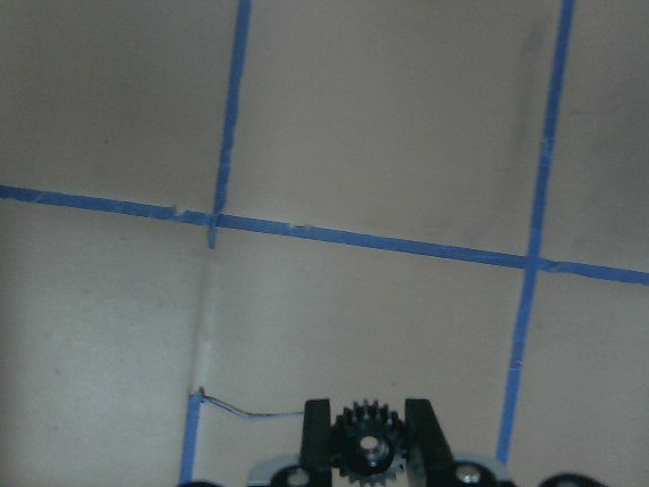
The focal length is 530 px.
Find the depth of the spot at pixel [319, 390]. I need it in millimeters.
416 mm
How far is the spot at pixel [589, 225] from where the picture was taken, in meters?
0.407 m
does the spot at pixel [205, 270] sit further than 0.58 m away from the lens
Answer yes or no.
no
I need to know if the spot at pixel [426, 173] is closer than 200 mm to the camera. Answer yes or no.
no
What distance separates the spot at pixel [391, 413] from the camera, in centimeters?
14.9 cm
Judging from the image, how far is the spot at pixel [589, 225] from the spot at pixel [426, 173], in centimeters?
13.4 cm
